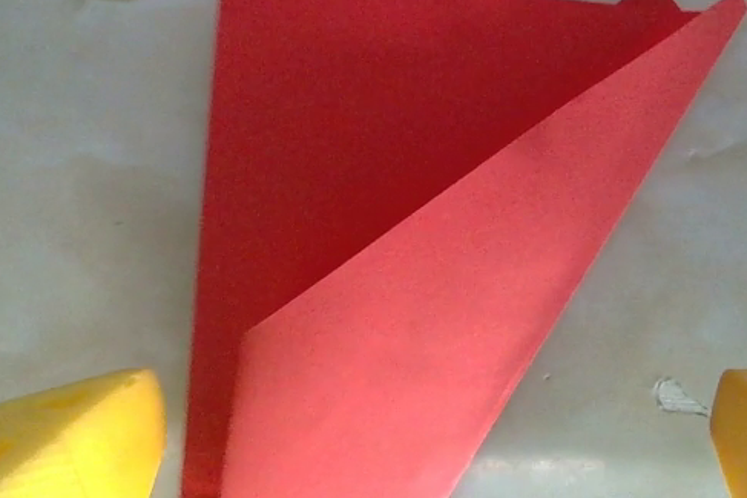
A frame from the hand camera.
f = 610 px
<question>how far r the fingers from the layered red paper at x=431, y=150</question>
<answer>4.1cm</answer>
